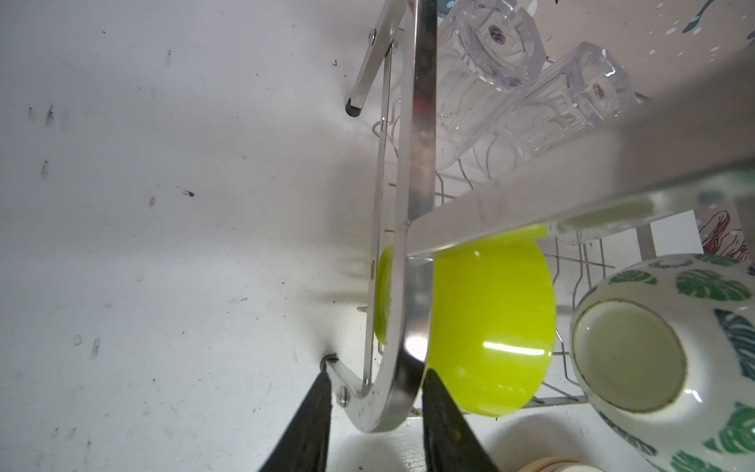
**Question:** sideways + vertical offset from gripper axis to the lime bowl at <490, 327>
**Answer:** Right 5.0cm; up 0.2cm.

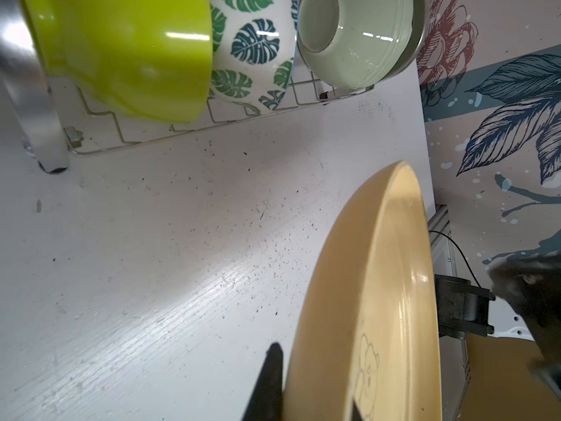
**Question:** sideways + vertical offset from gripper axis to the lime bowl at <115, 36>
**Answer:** Left 7.4cm; up 9.4cm.

